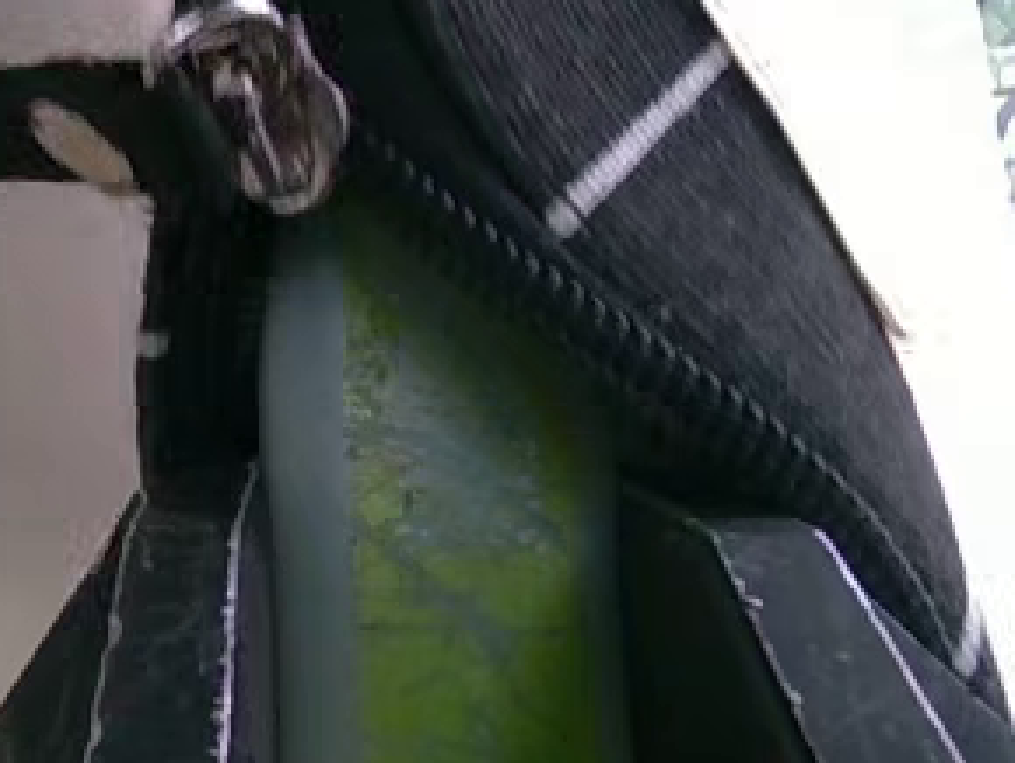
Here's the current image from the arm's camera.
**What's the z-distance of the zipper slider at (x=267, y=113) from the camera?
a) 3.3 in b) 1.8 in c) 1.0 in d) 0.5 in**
a)

